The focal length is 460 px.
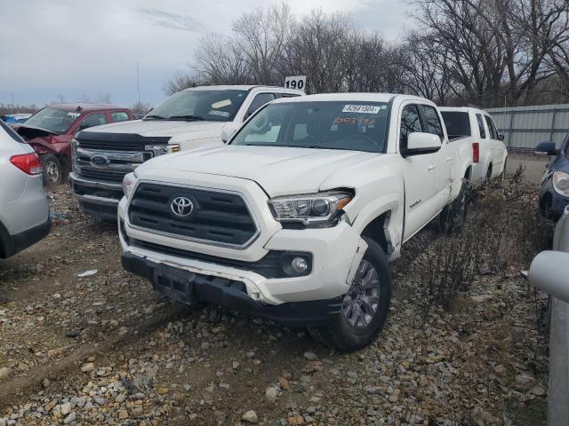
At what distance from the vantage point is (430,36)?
3138cm

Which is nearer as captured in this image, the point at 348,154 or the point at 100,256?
the point at 348,154

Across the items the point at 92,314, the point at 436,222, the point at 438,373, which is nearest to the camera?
the point at 438,373

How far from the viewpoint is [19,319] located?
13.0 feet

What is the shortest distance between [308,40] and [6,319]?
32974 mm

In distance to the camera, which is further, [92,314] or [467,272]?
[467,272]

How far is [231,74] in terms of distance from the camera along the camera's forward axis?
3847 cm

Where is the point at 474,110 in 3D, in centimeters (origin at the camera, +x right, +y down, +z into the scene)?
(380, -206, 929)

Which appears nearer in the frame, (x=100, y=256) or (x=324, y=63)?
(x=100, y=256)

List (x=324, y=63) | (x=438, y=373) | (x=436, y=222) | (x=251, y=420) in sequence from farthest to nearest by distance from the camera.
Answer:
(x=324, y=63), (x=436, y=222), (x=438, y=373), (x=251, y=420)

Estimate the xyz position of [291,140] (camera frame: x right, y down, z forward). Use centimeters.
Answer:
(6, -71, 452)

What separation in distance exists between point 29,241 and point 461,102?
32.5 metres

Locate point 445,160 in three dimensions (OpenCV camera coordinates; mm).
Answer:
(1936, -635, 5562)

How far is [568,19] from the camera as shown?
24266 mm

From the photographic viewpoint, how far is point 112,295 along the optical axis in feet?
14.5

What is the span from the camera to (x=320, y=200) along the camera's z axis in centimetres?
299

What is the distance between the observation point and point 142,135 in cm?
594

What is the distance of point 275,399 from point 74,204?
659 centimetres

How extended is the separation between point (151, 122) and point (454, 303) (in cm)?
495

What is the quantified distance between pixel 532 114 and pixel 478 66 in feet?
35.8

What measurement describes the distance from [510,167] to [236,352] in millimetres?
15602

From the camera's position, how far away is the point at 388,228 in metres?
3.79

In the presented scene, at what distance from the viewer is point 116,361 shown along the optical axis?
11.0 ft
